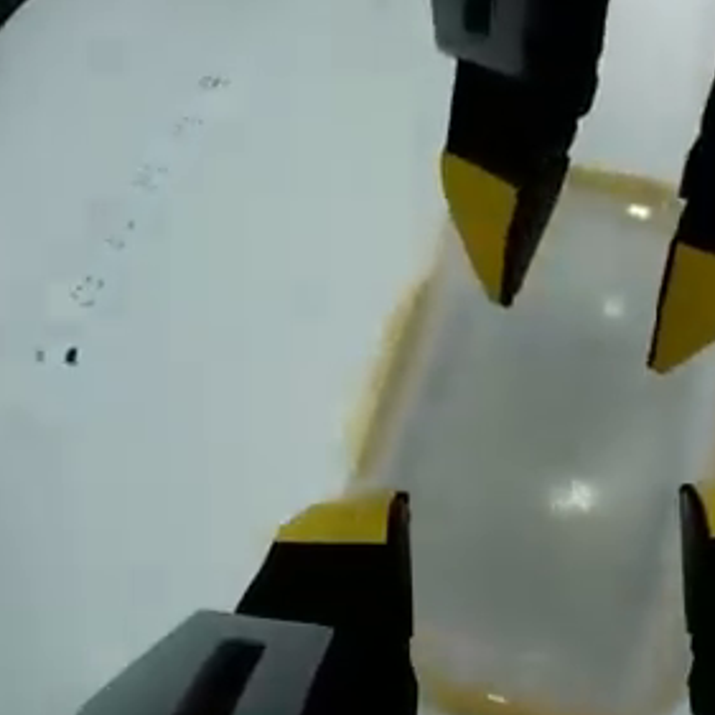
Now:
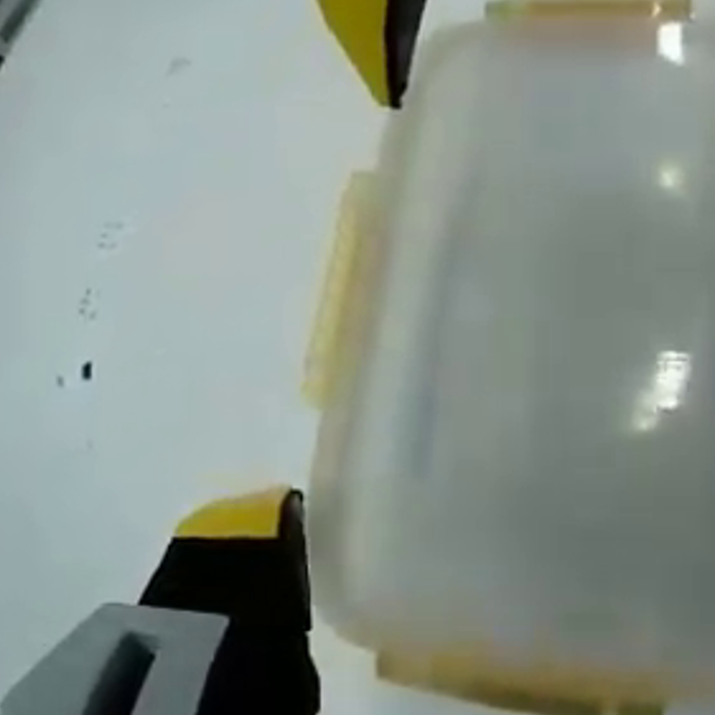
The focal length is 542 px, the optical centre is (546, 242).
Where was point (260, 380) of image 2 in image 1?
[256, 414]
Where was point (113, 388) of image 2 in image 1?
[96, 377]
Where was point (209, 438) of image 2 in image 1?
[194, 453]
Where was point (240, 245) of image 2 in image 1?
[255, 282]
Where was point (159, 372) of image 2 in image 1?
[150, 378]
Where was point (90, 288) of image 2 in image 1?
[87, 272]
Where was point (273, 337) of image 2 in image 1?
[276, 378]
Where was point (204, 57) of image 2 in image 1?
[244, 79]
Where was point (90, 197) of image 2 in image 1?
[101, 179]
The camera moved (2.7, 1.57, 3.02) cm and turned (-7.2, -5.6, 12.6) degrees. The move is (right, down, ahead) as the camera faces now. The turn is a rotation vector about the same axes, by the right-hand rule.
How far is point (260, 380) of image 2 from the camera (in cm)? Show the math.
Match in image 1: (256, 414)
Lens distortion: too large to triangulate
Estimated depth ≈ 19.4 cm
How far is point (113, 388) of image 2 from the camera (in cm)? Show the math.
Match in image 1: (96, 377)
Lens distortion: too large to triangulate
Estimated depth ≈ 20.5 cm
